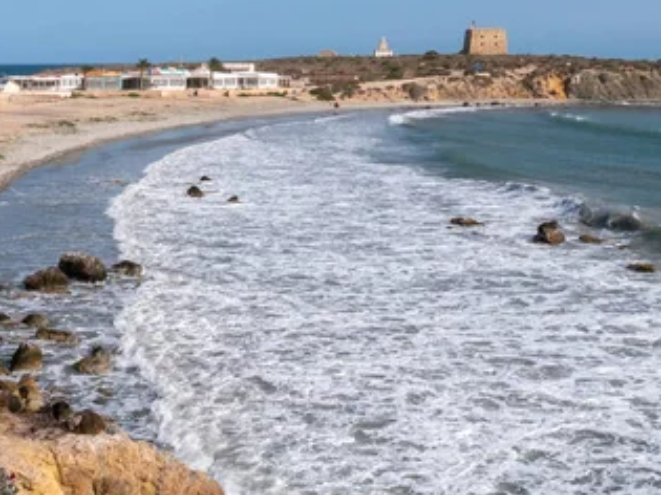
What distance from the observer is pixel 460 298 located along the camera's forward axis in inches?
685

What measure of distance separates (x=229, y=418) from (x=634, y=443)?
182 inches

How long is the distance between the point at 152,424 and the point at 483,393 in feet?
13.9

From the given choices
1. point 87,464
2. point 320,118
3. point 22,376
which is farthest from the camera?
point 320,118

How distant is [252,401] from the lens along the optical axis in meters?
11.9

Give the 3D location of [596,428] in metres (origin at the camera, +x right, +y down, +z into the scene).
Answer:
(3.09, 2.11, 11.35)

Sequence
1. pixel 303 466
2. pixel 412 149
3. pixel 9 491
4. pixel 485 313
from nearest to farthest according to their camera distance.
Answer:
pixel 9 491 < pixel 303 466 < pixel 485 313 < pixel 412 149

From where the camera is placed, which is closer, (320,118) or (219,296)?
(219,296)

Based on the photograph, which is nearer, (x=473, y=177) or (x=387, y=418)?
(x=387, y=418)

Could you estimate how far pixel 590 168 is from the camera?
4138cm

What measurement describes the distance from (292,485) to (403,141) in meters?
45.6

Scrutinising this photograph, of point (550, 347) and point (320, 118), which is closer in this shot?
point (550, 347)

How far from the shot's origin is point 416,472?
32.9 feet

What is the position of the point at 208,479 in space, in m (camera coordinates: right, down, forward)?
(-1.08, 2.06, 8.53)

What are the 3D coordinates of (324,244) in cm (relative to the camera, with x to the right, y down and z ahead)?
(-16, -8, 2263)

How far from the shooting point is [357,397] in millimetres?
12153

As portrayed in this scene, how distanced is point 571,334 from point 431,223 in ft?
35.3

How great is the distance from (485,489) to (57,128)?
162 ft

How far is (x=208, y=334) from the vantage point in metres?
14.8

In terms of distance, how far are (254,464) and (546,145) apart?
149 feet

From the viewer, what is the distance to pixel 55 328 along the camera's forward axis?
1534 cm

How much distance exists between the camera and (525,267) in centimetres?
2032

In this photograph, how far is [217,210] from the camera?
2768 cm
